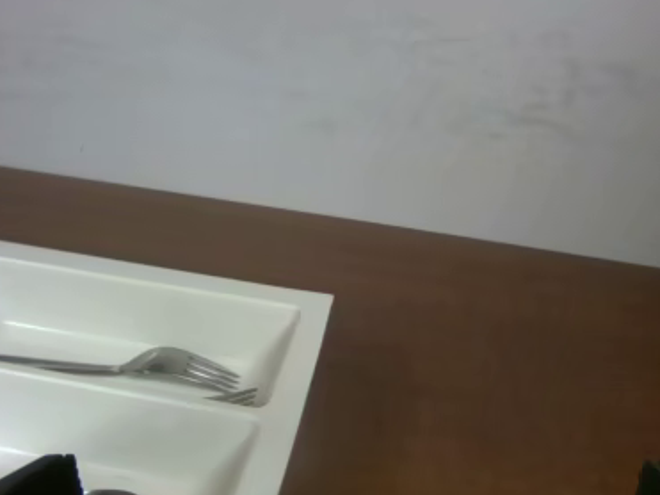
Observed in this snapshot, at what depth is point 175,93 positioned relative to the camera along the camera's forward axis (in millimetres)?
605

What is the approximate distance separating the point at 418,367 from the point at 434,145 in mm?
269

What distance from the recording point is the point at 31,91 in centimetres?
62.5

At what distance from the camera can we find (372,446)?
1.090 feet

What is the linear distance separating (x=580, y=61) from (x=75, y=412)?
0.510 metres

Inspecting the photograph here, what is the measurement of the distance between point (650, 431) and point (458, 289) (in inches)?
7.71

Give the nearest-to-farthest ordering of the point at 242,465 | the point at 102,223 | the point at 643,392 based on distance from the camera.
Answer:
the point at 242,465 < the point at 643,392 < the point at 102,223

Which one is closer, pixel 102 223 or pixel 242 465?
pixel 242 465

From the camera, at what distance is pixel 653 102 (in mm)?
544

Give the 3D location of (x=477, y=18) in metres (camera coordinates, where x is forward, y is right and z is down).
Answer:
(0.538, 0.137, -0.212)

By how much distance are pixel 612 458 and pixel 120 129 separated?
552 mm

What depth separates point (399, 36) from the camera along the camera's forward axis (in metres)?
0.553

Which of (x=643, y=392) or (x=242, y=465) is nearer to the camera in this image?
(x=242, y=465)

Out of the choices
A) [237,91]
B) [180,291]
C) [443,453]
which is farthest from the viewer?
[237,91]

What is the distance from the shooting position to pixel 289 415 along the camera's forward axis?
0.281 meters

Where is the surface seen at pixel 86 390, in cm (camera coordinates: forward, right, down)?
(29.4, -12.4, 7.3)

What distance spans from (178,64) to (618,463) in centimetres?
52.0

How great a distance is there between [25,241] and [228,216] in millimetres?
186

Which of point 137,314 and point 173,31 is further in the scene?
point 173,31

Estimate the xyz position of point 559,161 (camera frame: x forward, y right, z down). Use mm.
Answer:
(579, 233, -87)

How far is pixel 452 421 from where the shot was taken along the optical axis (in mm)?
357

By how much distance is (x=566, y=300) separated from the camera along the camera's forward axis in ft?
1.699

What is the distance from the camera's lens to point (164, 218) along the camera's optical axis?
58.1cm
